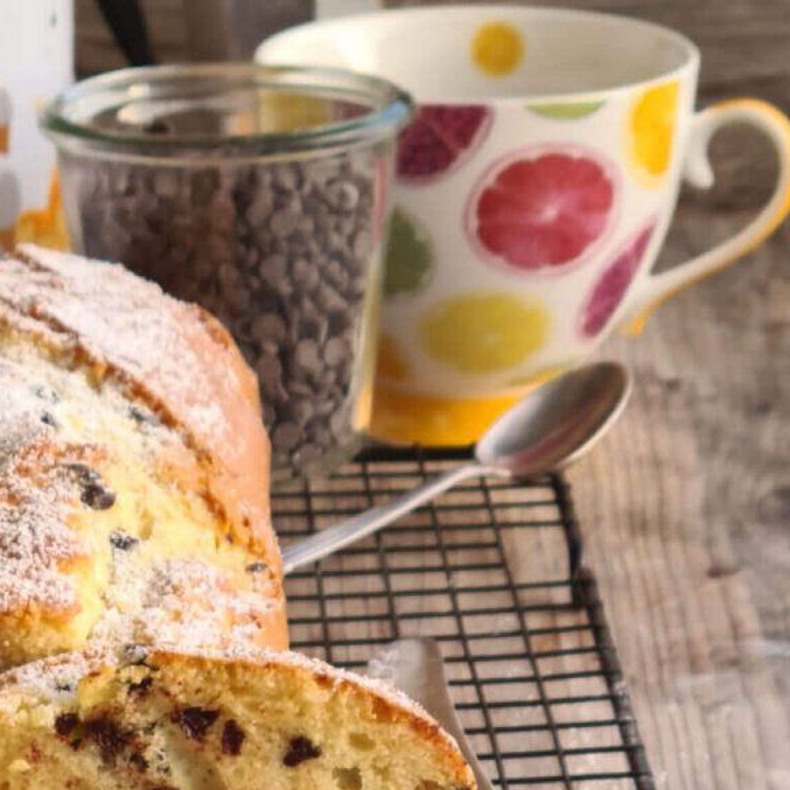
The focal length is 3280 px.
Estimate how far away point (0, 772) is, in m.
0.627
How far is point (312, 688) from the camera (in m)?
0.621
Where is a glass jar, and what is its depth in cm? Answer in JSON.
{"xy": [248, 218], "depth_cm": 79.2}
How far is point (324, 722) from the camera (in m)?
0.624
